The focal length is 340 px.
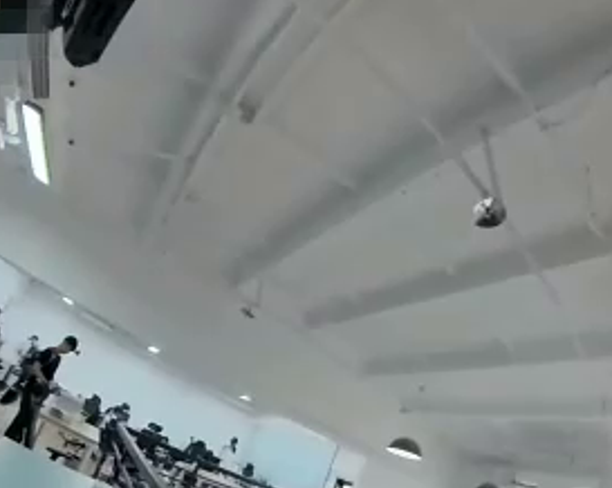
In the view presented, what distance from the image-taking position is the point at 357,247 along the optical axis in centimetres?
379.2

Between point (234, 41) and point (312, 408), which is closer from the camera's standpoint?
point (234, 41)

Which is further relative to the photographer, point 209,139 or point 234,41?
point 209,139

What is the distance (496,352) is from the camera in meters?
4.094

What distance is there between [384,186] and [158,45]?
209.5cm

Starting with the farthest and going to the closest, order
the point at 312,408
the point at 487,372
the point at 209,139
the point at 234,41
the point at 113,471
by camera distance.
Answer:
the point at 312,408, the point at 487,372, the point at 209,139, the point at 234,41, the point at 113,471

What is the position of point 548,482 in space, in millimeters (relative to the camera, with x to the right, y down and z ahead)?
(4296, 3766, 4169)

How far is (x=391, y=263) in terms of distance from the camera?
3816 millimetres

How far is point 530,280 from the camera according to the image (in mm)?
3114

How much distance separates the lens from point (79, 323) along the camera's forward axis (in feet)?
17.638

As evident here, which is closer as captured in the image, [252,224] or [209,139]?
[209,139]

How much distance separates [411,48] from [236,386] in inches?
181.22

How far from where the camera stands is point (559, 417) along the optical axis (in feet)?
12.684

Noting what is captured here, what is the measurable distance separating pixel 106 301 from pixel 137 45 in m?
3.294

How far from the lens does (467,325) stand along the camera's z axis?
13.136 ft

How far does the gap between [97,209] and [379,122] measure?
398.1 centimetres

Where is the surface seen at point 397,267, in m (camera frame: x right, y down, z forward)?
(1.044, 0.244, 3.832)

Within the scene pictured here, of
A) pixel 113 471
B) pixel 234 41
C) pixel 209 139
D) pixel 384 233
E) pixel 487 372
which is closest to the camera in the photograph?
pixel 113 471

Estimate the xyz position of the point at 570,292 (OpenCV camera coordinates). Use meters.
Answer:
(2.683, 0.344, 2.981)

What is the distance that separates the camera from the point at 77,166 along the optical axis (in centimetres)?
379.0

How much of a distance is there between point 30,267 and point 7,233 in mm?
576

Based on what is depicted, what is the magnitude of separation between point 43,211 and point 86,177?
0.911 meters

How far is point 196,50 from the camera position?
2.392m
